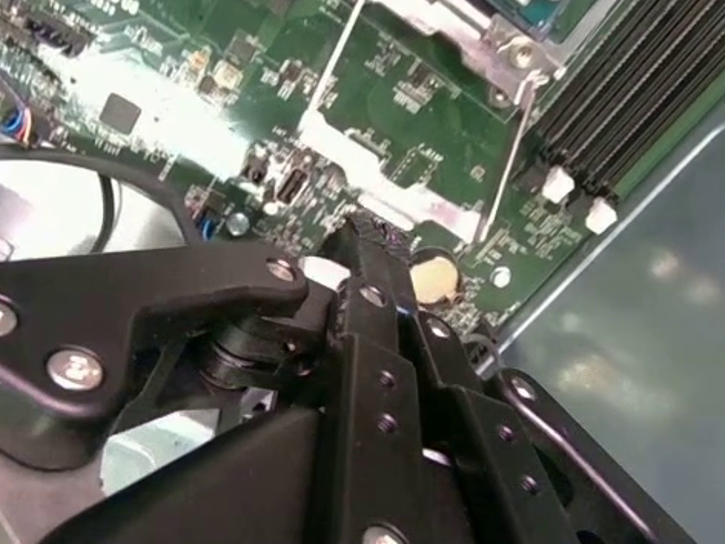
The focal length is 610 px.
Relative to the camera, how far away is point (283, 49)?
7.48 inches

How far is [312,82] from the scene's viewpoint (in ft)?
0.642

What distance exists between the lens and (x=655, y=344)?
0.186 meters

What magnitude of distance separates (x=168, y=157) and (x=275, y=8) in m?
0.064

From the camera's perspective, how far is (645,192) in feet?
0.721

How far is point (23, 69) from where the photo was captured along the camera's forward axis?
0.608 feet

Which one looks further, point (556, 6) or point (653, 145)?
point (653, 145)

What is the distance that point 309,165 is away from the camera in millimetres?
209

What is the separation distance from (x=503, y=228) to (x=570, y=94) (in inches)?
2.01

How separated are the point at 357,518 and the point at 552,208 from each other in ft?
0.595

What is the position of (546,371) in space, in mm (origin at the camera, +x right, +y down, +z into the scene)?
(65, 35, 219)

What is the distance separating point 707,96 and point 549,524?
182mm

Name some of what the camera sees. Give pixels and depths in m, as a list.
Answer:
- grey metal cpu cover (481, 33): 0.187 m

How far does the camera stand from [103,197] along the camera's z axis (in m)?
0.209

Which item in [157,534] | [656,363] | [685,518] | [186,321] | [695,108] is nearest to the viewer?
[157,534]

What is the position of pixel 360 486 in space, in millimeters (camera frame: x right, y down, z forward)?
(0, 24, 69)

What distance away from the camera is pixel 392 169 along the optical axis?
0.698 feet

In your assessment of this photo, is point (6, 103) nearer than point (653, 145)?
Yes
